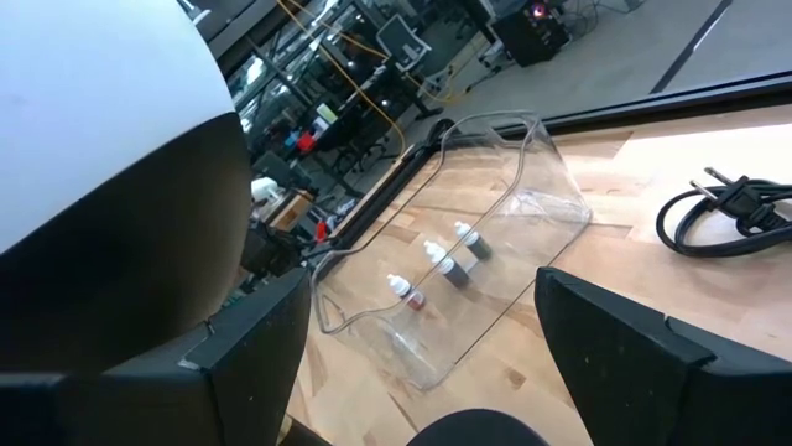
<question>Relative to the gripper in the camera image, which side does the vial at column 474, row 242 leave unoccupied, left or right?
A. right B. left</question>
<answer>B</answer>
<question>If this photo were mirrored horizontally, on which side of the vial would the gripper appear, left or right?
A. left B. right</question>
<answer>B</answer>
